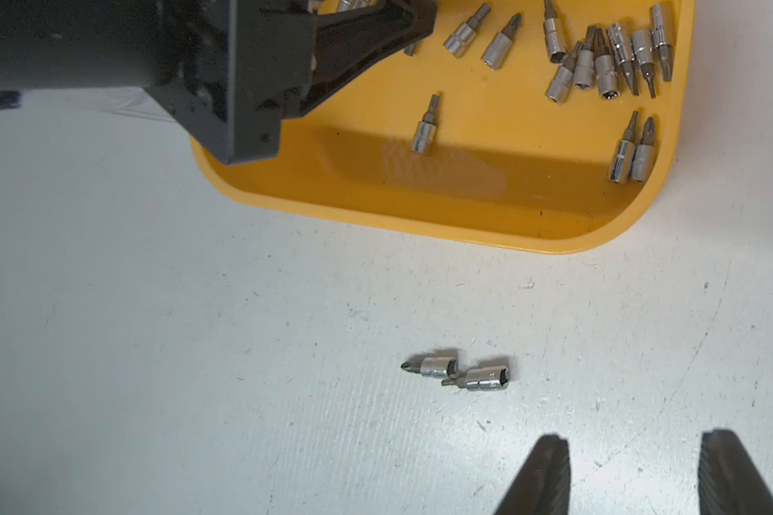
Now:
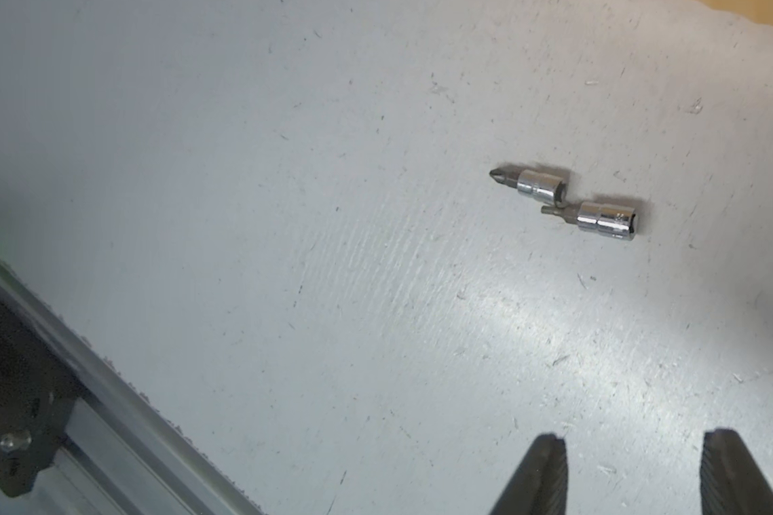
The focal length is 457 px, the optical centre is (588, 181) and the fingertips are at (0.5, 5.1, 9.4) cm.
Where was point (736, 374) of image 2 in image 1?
[596, 461]
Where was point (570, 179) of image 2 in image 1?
[458, 355]
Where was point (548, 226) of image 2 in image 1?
[450, 393]
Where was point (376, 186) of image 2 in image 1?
[319, 398]
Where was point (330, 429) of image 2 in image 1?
out of view
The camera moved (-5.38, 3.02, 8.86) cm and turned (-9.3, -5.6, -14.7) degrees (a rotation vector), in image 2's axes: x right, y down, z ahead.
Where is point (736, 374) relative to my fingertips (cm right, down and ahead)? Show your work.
Same point in image 1: (596, 461)
Lens distortion: small
Without the rotation = (596, 461) rotated by (9.3, 5.6, 14.7) degrees = (581, 367)
Parallax in x = 581 − 736 = -155 px
Pixels from centre = 581 − 588 = -7 px
Depth = (focal length × move right − pixels from centre × move ahead) ÷ parallax = (457 × (-5.38) − (-7) × 8.86) ÷ (-155) = (-2458.66 − (-62.02)) ÷ (-155) = -2396.64 ÷ (-155) = 15.5 cm
Right of the camera ≈ 5.0 cm
Down from the camera ≈ 6.1 cm
Offset = (right, down, depth) − fingertips = (5.0, 6.1, 15.5) − (0.5, 5.1, 9.4) = (4.5, 1.0, 6.1) cm
Is that point where the fingertips would close? no
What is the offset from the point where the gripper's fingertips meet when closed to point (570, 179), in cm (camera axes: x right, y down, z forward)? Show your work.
Same point in image 1: (458, 355)
Lens distortion: small
Without the rotation = (458, 355) rotated by (9.3, 5.6, 14.7) degrees = (481, 242)
Parallax in x = 481 − 570 = -89 px
Pixels from centre = 481 − 588 = -107 px
Depth = (focal length × move right − pixels from centre × move ahead) ÷ parallax = (457 × (-5.38) − (-107) × 8.86) ÷ (-89) = (-2458.66 − (-948.02)) ÷ (-89) = -1510.64 ÷ (-89) = 17.0 cm
Right of the camera = (x − centre x) × depth ÷ focal length = (570 − 588) × 17.0 ÷ 457 = -0.7 cm
Down from the camera = (y − centre y) × depth ÷ focal length = (179 − 181) × 17.0 ÷ 457 = -0.1 cm
Offset = (right, down, depth) − fingertips = (-0.7, -0.1, 17.0) − (0.5, 5.1, 9.4) = (-1.2, -5.2, 7.6) cm
Is that point where the fingertips would close? no
